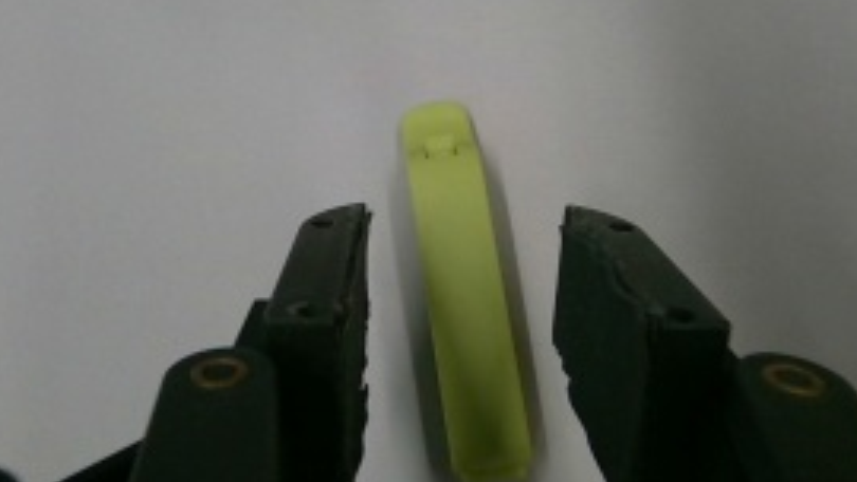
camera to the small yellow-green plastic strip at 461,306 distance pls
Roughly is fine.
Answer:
approximately 12 cm
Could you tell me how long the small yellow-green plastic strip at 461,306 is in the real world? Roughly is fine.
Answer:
approximately 7 cm
